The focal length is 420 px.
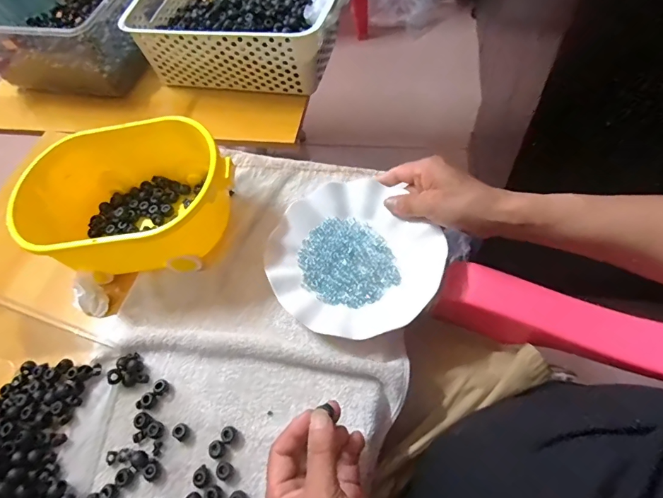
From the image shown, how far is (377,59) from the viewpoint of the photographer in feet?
4.92

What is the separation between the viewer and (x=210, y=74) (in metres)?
0.62

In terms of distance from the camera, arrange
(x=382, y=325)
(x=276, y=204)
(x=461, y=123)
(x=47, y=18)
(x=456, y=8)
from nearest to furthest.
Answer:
(x=382, y=325)
(x=276, y=204)
(x=47, y=18)
(x=456, y=8)
(x=461, y=123)

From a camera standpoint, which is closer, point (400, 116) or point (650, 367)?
point (650, 367)

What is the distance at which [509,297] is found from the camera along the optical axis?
1.472 feet

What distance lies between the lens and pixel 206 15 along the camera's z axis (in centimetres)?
60.7

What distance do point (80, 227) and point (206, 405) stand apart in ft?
0.93

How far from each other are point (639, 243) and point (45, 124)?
0.81 m

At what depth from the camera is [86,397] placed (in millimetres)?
425

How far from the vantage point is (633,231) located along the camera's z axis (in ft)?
1.28

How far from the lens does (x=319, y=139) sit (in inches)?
63.38

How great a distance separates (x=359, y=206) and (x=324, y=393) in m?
0.21

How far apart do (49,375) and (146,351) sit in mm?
105

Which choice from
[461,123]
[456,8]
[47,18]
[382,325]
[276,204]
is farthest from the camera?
[461,123]

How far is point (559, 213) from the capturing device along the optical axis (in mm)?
410

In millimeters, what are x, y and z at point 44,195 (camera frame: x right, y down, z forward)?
(-342, -63, 474)

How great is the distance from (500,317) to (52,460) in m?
0.47

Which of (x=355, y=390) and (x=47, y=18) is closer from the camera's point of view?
(x=355, y=390)

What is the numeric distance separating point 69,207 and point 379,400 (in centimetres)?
43.4

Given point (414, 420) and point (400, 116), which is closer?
point (414, 420)

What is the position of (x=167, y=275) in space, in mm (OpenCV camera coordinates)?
(-204, 33, 508)

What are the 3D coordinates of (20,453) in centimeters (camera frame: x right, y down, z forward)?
(-29.6, 19.4, 38.9)

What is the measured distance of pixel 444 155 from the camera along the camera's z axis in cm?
168.2
